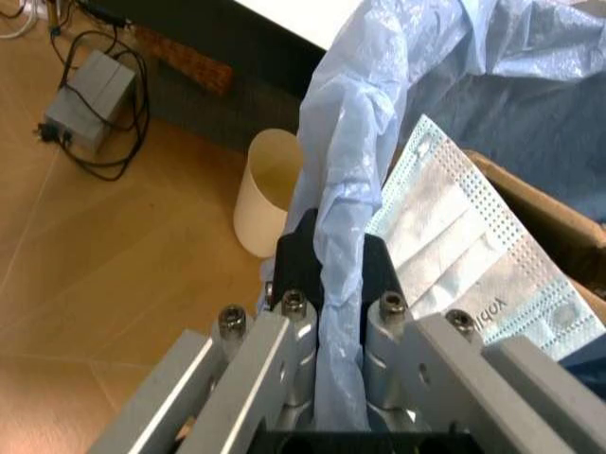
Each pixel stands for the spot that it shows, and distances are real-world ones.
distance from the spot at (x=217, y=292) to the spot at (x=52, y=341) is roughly 38.0 centimetres
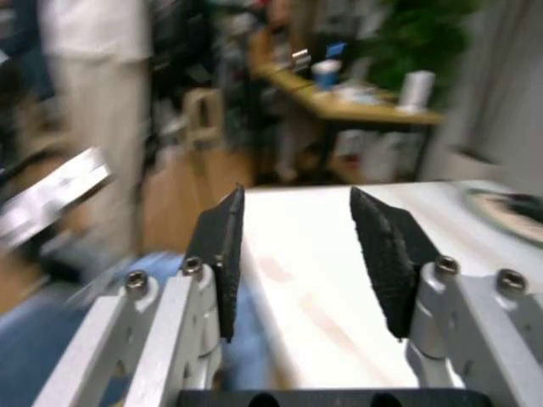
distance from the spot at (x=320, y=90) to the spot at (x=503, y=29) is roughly 141.2 centimetres
